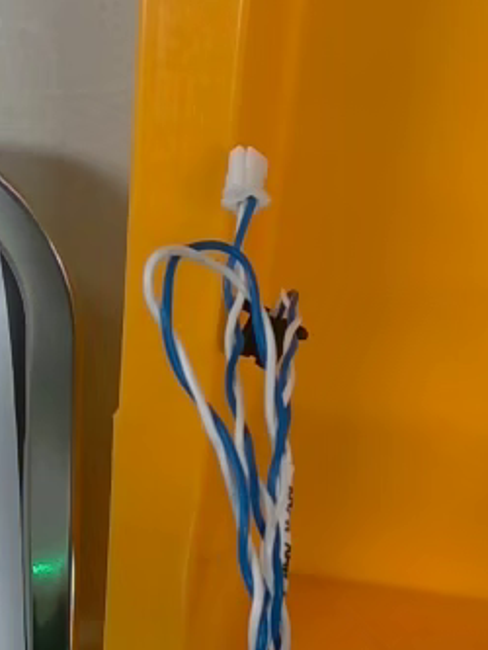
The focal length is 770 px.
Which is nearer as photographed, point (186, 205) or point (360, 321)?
point (186, 205)

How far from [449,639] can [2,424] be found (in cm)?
13.3

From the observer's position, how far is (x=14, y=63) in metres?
0.185

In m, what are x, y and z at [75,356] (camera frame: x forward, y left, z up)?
(0.172, 0.037, -0.007)

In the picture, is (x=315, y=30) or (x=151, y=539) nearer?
(x=151, y=539)

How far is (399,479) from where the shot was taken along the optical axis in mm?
200

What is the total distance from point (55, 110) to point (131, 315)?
0.079 metres

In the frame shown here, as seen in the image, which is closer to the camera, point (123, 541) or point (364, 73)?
point (123, 541)

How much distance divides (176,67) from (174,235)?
0.081ft

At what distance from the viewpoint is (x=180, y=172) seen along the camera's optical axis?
0.401 ft

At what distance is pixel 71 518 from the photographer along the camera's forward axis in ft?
0.609

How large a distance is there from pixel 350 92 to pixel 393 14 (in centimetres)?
1.8

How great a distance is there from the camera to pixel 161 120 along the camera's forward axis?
0.120 meters

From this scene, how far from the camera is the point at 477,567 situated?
0.672ft

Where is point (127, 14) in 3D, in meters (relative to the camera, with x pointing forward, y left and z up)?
(0.178, 0.026, 0.068)

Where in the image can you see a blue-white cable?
(264, 539)

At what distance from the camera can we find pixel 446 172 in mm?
178

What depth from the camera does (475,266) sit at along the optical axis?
18.3 cm
